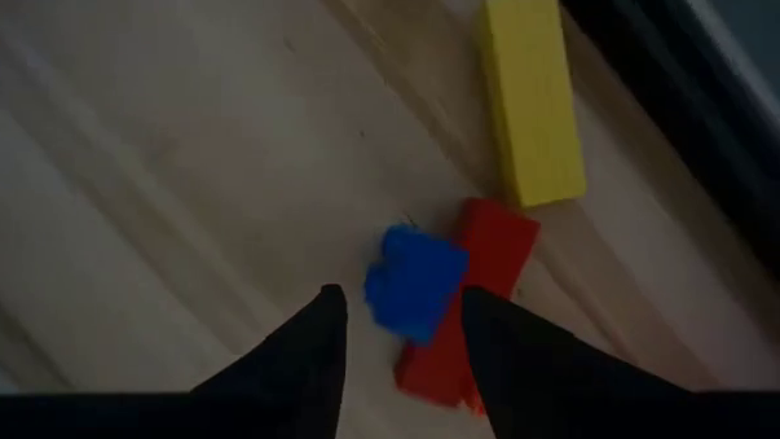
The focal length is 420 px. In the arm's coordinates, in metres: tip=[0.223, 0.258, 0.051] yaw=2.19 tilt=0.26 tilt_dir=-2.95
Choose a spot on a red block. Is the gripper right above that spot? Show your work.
Red block: pixel (485, 253)
Going straight down, the gripper lands at: (389, 275)
Offset right in the picture ≈ 0.036 m
Offset up in the picture ≈ 0.005 m
Picture right, in the arm's axes = (cos(yaw), sin(yaw)) = (cos(2.19), sin(2.19)) = (-0.580, 0.814)
Picture up, in the arm's axes = (-sin(yaw), cos(yaw)) = (-0.814, -0.580)
Move = offset right × picture right + offset up × picture up = 0.036 × (-0.580, 0.814) + 0.005 × (-0.814, -0.580) = (-0.025, 0.026) m
Goal = tip + move = (0.223, 0.258) + (-0.025, 0.026) = (0.198, 0.284) m
Distance to move = √((-0.025)² + 0.026²) = 0.036 m
Lined up (within 0.02 m)? 0.036 ≥ 0.02, so no
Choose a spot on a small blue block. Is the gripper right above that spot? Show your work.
Small blue block: pixel (414, 280)
Going straight down, the gripper lands at: (389, 275)
Offset right in the picture ≈ 0.008 m
Offset up in the picture ≈ -0.002 m
Picture right, in the arm's axes = (cos(yaw), sin(yaw)) = (cos(2.19), sin(2.19)) = (-0.580, 0.814)
Picture up, in the arm's axes = (-sin(yaw), cos(yaw)) = (-0.814, -0.580)
Move = offset right × picture right + offset up × picture up = 0.008 × (-0.580, 0.814) + (-0.002) × (-0.814, -0.580) = (-0.003, 0.008) m
Goal = tip + move = (0.223, 0.258) + (-0.003, 0.008) = (0.220, 0.266) m
Distance to move = √((-0.003)² + 0.008²) = 0.009 m
Lined up (within 0.02 m)? 0.009 < 0.02, so yes
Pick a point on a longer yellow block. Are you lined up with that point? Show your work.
Longer yellow block: pixel (533, 96)
Going straight down, the gripper lands at: (389, 275)
Offset right in the picture ≈ 0.050 m
Offset up in the picture ≈ 0.060 m
Picture right, in the arm's axes = (cos(yaw), sin(yaw)) = (cos(2.19), sin(2.19)) = (-0.580, 0.814)
Picture up, in the arm's axes = (-sin(yaw), cos(yaw)) = (-0.814, -0.580)
Move = offset right × picture right + offset up × picture up = 0.050 × (-0.580, 0.814) + 0.060 × (-0.814, -0.580) = (-0.078, 0.006) m
Goal = tip + move = (0.223, 0.258) + (-0.078, 0.006) = (0.145, 0.264) m
Distance to move = √((-0.078)² + 0.006²) = 0.078 m
Lined up (within 0.02 m)? 0.078 ≥ 0.02, so no
